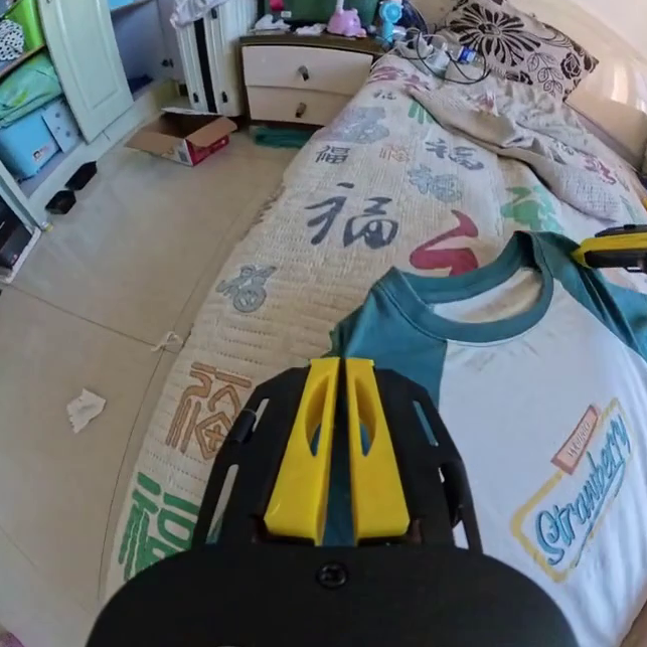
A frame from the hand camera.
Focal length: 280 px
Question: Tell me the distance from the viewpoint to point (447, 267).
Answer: Its depth is about 291 mm.

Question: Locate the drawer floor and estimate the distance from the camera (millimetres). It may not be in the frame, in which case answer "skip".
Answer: skip

